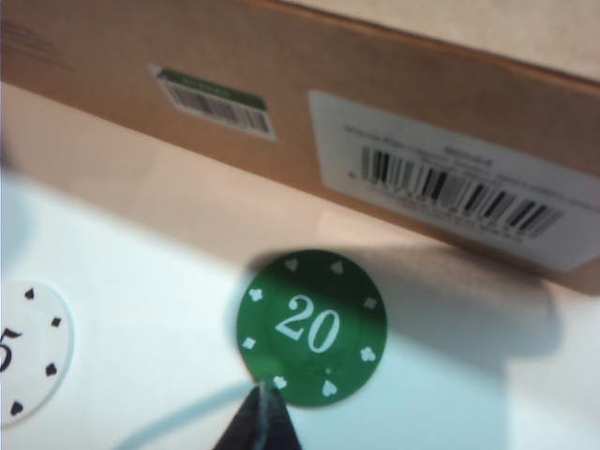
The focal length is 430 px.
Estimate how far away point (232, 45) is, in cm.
7.2
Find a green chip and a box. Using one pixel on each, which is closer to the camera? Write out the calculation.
Green chip: pixel (313, 323), depth ≈ 11.0 cm
Box: pixel (461, 144), depth ≈ 7.0 cm
Depths: 7.0 < 11.0
Answer: box
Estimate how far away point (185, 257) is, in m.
0.121
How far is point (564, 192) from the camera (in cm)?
7.1
